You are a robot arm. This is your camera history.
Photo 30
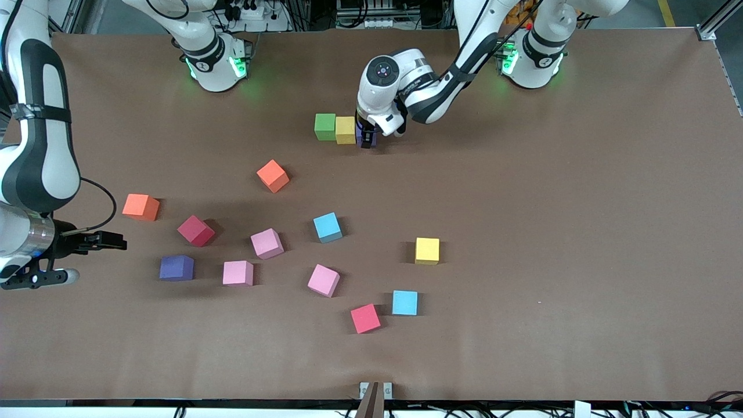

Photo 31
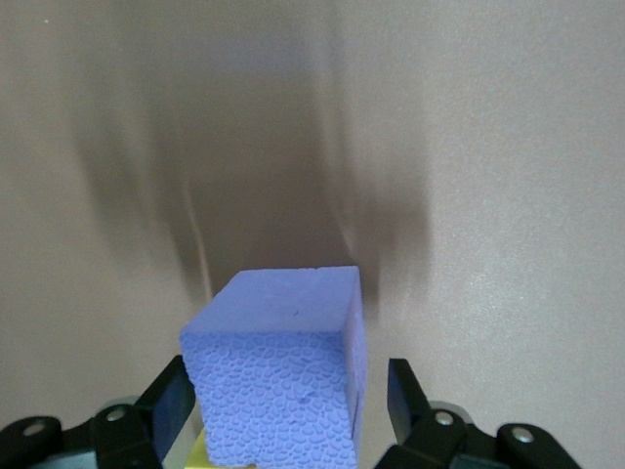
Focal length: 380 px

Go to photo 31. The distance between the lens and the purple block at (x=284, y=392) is 12 centimetres.
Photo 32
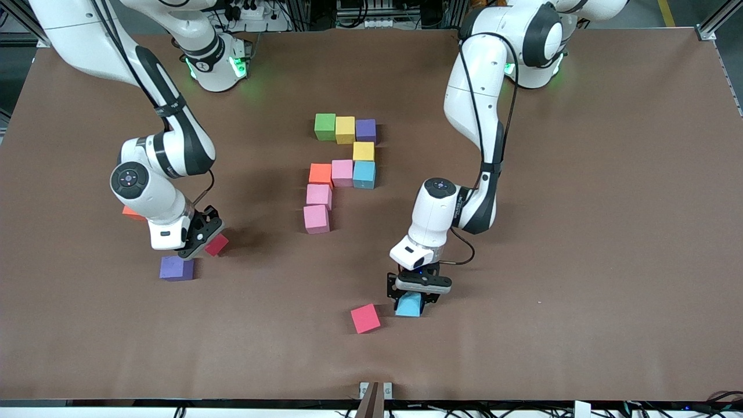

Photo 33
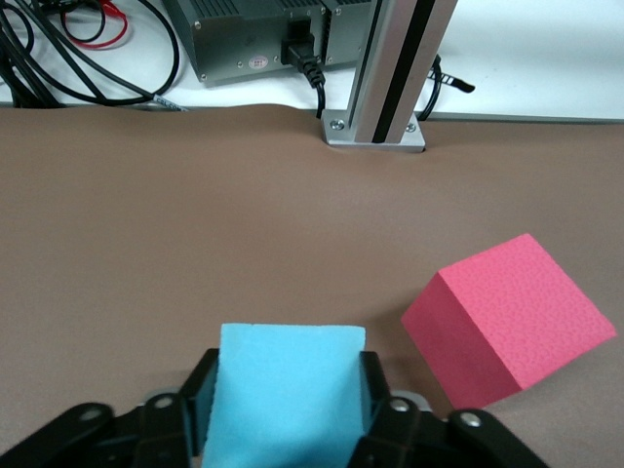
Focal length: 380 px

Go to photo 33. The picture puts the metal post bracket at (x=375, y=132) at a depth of 29 centimetres.
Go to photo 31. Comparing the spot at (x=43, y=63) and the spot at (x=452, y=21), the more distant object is the spot at (x=43, y=63).
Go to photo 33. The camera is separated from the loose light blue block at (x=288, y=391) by 14 centimetres.
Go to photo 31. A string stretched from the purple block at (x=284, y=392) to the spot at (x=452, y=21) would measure 15 centimetres.
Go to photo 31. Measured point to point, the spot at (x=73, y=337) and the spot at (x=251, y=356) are 15 centimetres apart.
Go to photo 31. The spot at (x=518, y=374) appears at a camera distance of 18 centimetres.
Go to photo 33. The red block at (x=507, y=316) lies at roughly 17 centimetres from the camera.
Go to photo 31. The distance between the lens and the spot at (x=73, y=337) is 21 centimetres.
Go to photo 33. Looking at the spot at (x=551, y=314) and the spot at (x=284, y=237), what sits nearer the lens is the spot at (x=551, y=314).
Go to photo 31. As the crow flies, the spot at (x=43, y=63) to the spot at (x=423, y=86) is 17 centimetres.
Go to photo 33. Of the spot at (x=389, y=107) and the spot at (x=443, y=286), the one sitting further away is the spot at (x=389, y=107).
